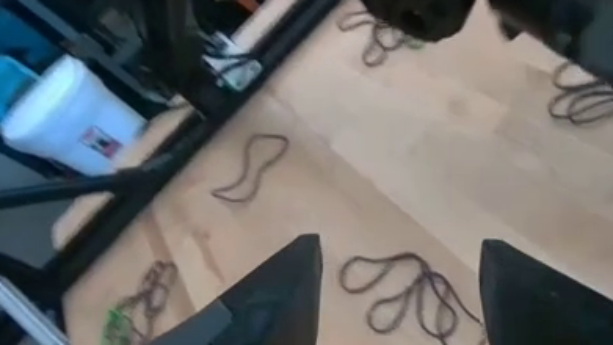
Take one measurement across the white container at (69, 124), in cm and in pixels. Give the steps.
Real size ≈ 39.3 cm
Edge pixels: (45, 157), (107, 90)
Size in pixels = √((107 - 45)² + (157 - 90)²) = 91 px
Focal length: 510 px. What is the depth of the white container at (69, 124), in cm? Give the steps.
Distance = focal length × real size / size in pixels = 510 × 39.3 / 91 = 220.3 cm
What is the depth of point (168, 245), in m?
0.66
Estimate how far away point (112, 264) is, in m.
0.71
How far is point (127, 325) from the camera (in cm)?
61.3
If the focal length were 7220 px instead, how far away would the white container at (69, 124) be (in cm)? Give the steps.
Distance = focal length × real size / size in pixels = 7220 × 39.3 / 91 = 3118.1 cm
